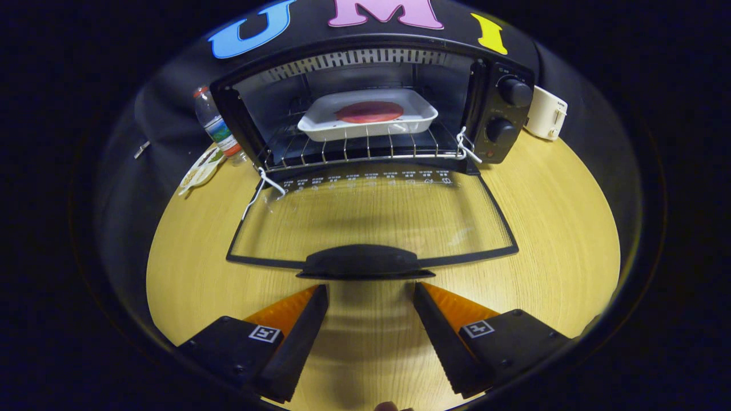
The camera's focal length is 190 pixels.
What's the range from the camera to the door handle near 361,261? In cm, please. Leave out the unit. 17.6
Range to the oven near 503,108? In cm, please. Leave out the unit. 14.0
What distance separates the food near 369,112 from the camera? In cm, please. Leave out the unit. 20.7
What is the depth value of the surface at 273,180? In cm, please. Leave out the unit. 24.1
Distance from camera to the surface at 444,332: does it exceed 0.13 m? no
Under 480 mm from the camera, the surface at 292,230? yes
